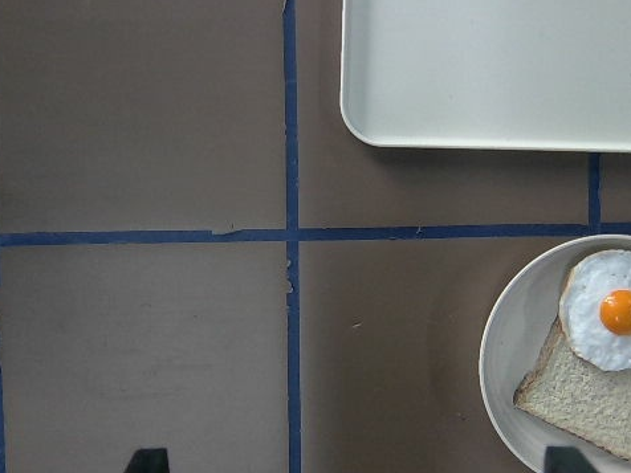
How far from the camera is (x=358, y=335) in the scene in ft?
1.62

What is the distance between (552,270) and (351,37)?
242 mm

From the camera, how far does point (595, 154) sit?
0.49 metres

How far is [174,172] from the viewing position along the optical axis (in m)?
0.49

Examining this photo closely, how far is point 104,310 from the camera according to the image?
0.49m

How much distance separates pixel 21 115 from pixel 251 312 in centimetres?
24.0

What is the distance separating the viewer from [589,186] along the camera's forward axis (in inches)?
19.36

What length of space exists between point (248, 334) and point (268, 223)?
0.300ft

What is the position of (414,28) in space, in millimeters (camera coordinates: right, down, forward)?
(77, -163, 484)

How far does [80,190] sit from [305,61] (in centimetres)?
20.7

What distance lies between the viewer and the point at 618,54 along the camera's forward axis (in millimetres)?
487

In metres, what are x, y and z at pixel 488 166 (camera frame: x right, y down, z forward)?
(0.137, -0.056, 0.490)

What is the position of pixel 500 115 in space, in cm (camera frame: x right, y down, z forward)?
(14.6, -9.5, 48.7)

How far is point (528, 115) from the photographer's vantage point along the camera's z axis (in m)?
0.49

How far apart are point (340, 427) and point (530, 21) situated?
0.36 meters

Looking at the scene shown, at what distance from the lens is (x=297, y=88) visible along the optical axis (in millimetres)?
486

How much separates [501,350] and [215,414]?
235mm

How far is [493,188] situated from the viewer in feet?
1.61
